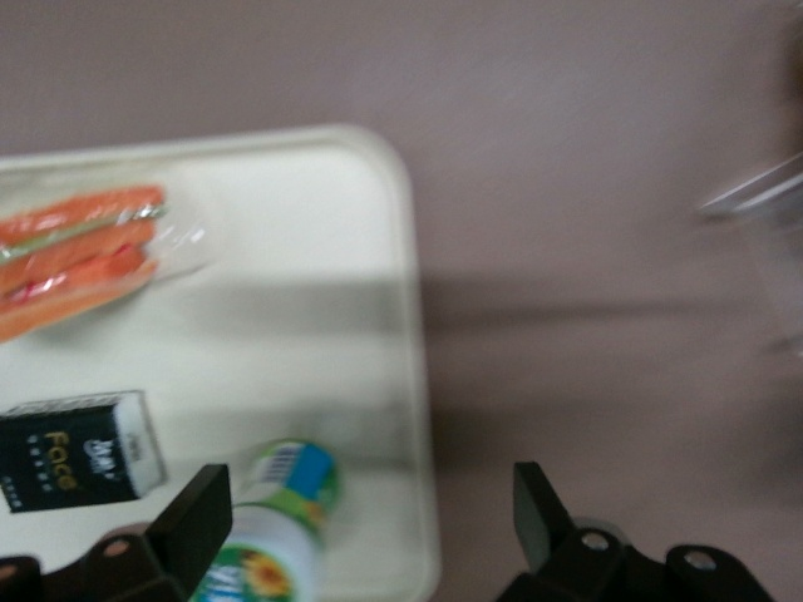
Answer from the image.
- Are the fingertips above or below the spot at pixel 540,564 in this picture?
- The fingertips appear above the spot at pixel 540,564 in the picture.
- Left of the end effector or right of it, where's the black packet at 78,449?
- From what I can see, left.
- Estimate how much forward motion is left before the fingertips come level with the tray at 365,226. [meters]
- Roughly 0.099 m ahead of the tips.
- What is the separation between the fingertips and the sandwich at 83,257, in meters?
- 0.162 m, roughly.
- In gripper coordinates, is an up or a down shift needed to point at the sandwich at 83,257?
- For pointing at the sandwich at 83,257, the required vertical shift in the gripper's own frame is up.
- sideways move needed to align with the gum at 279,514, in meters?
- Approximately 0.046 m to the left.
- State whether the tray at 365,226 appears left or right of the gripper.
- Left!
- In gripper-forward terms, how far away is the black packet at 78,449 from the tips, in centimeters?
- Roughly 8.2 cm.
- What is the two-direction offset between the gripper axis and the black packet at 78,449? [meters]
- It's 0.156 m to the left and 0.032 m down in the gripper's frame.
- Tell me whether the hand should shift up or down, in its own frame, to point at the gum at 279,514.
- For pointing at the gum at 279,514, the required vertical shift in the end effector's frame is down.
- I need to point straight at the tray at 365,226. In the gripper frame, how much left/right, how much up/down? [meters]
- To center the tray at 365,226 on the tool axis, the gripper moves 0.012 m to the left and 0.079 m up.
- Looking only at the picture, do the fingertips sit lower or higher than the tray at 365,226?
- The fingertips are lower in the picture.
